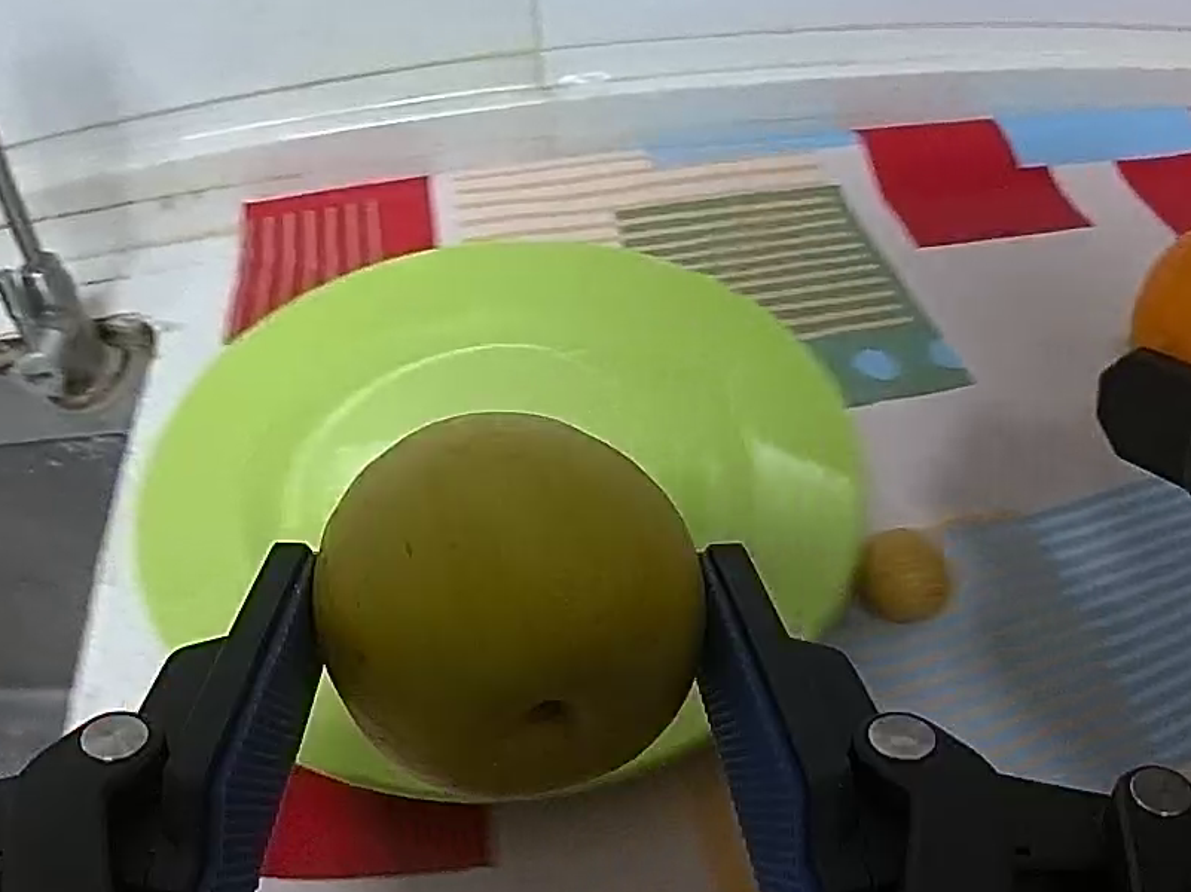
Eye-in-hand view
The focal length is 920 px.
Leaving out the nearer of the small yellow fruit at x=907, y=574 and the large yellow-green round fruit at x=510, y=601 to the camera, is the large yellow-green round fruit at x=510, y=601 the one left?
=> no
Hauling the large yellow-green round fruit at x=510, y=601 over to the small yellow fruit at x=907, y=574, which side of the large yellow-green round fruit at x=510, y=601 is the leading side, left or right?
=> right
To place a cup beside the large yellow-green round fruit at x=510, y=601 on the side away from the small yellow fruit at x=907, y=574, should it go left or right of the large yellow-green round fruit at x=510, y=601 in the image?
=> left
